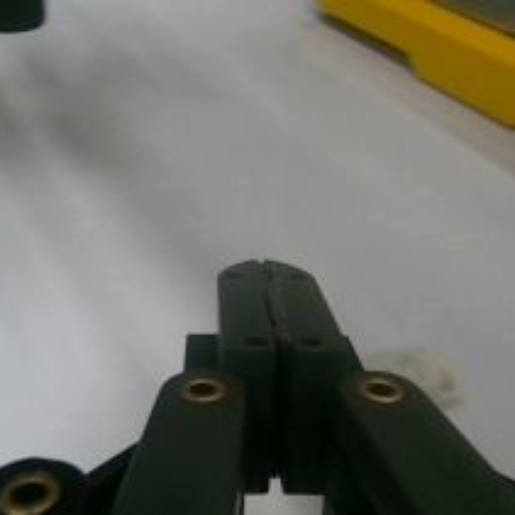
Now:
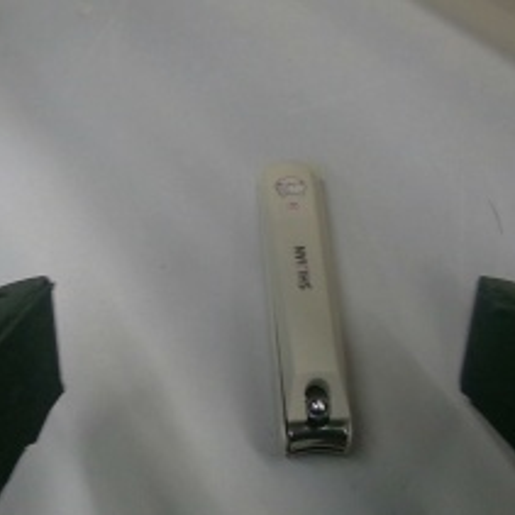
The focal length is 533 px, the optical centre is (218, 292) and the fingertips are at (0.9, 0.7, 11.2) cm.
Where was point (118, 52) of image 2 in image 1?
[279, 227]
